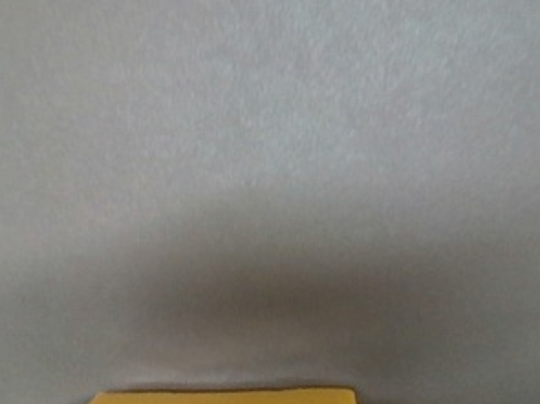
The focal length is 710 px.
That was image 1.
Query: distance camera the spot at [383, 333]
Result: I'd say 17.2 centimetres.
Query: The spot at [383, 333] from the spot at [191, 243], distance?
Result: roughly 5.1 centimetres
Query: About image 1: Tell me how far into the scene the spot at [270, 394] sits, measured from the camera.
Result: Somewhere near 17.0 centimetres.
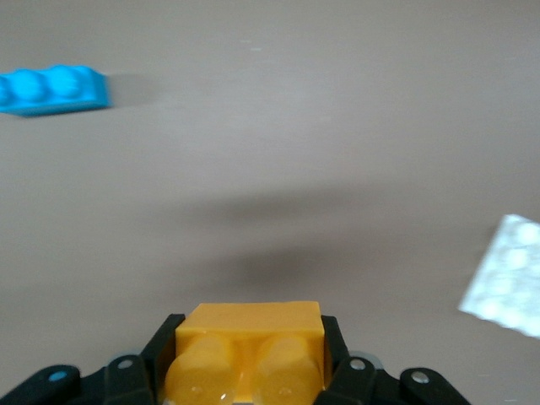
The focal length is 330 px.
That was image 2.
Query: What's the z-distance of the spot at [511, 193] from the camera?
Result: I'd say 37.8 centimetres.
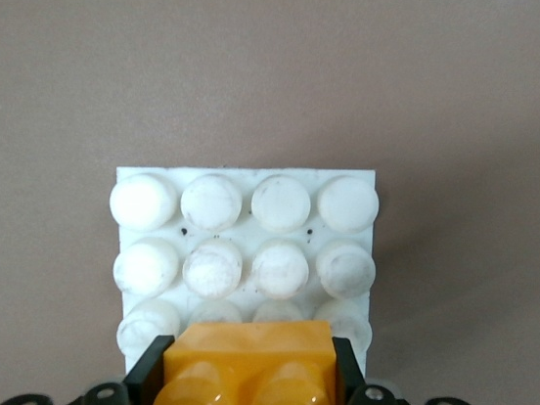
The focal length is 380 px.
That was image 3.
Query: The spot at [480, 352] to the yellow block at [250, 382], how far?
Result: I get 15.0 centimetres.
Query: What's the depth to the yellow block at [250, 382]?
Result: The depth is 13.1 centimetres.
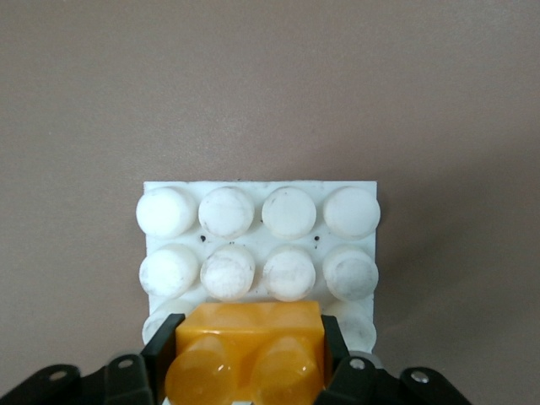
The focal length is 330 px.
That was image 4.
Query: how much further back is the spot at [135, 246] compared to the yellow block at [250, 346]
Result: The spot at [135, 246] is 5.9 centimetres farther back.
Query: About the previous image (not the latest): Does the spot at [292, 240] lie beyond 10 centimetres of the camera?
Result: yep
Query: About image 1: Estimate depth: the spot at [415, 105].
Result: About 17.1 centimetres from the camera.
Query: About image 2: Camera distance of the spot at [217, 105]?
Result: The depth is 34.7 centimetres.
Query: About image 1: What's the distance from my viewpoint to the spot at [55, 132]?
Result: I'd say 17.6 centimetres.
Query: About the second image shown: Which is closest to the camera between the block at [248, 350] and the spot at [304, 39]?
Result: The block at [248, 350].
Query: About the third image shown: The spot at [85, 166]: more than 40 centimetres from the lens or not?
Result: nope
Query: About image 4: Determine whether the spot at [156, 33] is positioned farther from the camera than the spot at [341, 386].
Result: yep
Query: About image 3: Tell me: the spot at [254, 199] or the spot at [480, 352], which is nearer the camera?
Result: The spot at [254, 199], I think.
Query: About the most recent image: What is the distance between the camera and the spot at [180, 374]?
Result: About 11.8 centimetres.
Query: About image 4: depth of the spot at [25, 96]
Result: About 18.3 centimetres from the camera.
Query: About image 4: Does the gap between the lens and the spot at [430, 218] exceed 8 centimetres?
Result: yep
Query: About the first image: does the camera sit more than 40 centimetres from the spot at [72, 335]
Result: nope
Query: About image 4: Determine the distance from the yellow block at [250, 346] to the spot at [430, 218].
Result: Roughly 12.1 centimetres.
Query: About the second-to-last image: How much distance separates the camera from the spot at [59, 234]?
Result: The depth is 19.5 centimetres.
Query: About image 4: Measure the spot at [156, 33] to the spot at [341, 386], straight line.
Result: Somewhere around 19.0 centimetres.
